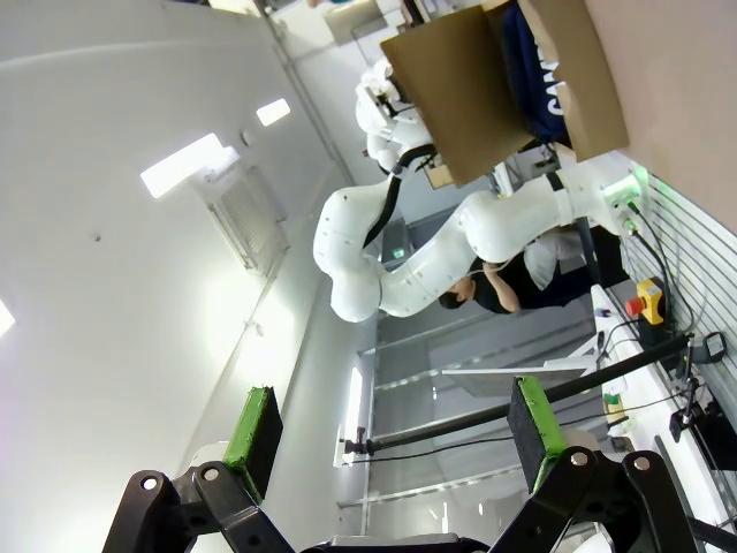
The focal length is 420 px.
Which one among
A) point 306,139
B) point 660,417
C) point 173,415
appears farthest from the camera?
point 306,139

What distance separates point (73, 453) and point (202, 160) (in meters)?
2.150

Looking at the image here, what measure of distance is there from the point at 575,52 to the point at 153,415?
2.030m

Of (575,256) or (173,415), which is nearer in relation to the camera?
(173,415)

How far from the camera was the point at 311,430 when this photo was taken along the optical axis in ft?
9.491

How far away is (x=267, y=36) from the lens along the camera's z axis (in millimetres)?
4818

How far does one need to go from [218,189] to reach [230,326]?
3.379ft

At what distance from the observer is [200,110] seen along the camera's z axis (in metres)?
2.910

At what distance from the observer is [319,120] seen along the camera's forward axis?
5.555 meters

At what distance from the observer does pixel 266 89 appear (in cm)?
420.7

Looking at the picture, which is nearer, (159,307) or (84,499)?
(84,499)

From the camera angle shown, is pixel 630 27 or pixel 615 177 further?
pixel 615 177

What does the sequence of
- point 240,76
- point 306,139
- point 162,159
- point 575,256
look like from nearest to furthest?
1. point 162,159
2. point 575,256
3. point 240,76
4. point 306,139

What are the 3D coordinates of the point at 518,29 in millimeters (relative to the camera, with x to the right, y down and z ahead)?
(208, -354, 482)

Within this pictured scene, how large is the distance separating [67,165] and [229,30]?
10.058ft

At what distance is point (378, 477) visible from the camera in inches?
122.77

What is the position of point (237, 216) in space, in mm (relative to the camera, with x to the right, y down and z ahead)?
(-965, -503, 2960)

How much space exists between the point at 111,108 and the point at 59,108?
0.403 metres

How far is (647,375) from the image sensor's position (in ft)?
2.511

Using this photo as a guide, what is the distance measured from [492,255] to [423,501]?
261.0 cm

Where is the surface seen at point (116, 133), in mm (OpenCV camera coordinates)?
(-1460, -876, 2016)

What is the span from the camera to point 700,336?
630mm

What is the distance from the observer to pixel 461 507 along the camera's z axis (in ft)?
8.781
